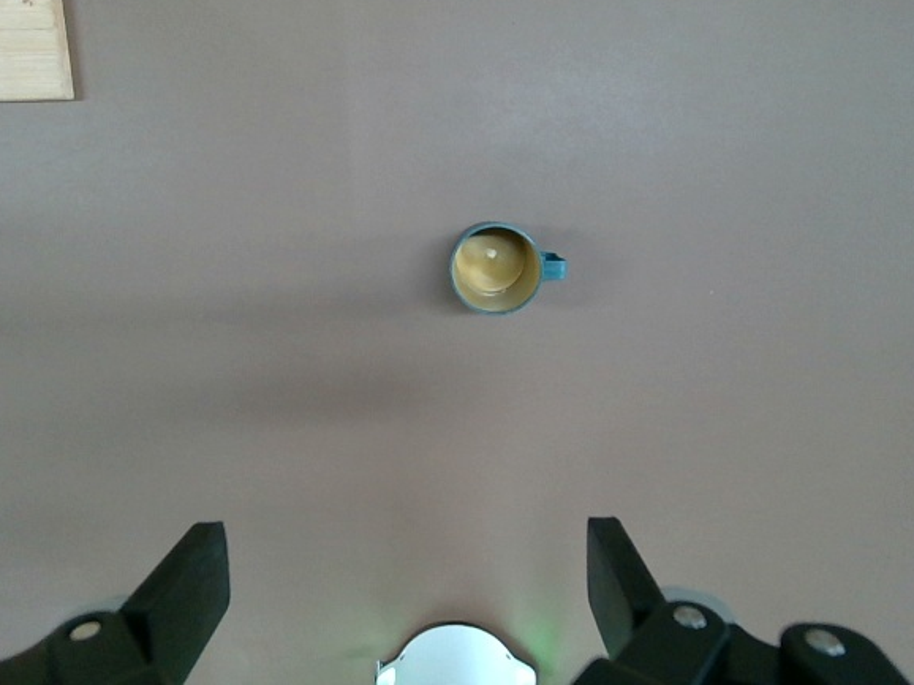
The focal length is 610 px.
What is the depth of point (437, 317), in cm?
65.9
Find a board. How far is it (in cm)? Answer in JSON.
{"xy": [3, 51], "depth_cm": 61.3}
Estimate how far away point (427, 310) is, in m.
0.658
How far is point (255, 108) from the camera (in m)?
0.621
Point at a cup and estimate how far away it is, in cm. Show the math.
Pixel: (498, 266)
Opposite edges: (474, 226), (528, 303)
Apparent span = sqrt((528 - 474)^2 + (303 - 226)^2) = 94 px
Real span: about 9.8 cm
Distance = focal length * real span / apparent span = 610 * 9.8 / 94 = 63.6 cm
